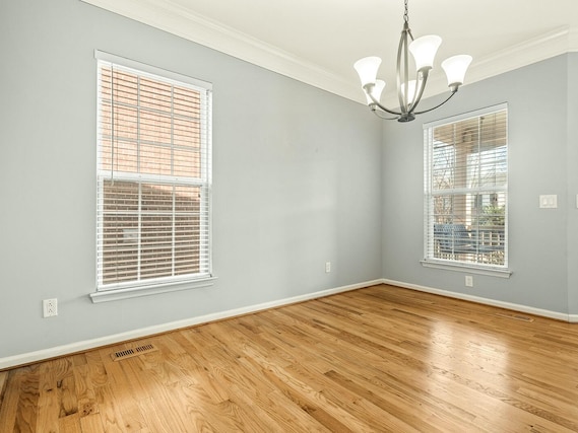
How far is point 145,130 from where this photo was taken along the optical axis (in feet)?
8.19

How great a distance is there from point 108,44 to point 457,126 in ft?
12.4

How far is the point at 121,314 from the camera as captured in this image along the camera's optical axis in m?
2.38

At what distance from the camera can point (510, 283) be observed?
3347 millimetres

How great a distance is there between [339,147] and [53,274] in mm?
3273

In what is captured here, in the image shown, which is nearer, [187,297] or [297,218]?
[187,297]

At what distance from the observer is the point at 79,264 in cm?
219

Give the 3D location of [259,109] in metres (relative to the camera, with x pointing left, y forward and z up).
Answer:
(0.31, 3.18, 1.12)

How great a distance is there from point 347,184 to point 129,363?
3.14 metres

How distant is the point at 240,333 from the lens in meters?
2.61

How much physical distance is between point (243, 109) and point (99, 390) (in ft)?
8.36

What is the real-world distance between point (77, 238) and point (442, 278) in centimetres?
395

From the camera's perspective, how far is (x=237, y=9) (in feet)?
8.51

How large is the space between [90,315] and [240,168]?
5.75 feet

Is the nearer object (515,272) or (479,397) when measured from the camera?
(479,397)

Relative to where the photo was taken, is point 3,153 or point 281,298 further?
point 281,298

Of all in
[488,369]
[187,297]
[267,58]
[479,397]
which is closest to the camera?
[479,397]

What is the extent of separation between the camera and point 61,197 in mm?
2131

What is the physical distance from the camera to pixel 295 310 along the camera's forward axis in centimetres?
325

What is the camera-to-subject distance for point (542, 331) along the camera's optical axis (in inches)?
107

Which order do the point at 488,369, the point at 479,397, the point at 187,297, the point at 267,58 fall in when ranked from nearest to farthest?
the point at 479,397, the point at 488,369, the point at 187,297, the point at 267,58

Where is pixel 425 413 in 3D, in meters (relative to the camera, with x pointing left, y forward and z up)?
(-0.69, 1.55, -1.00)

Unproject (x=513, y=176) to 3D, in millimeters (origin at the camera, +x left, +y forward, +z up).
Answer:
(-2402, 3310, 425)
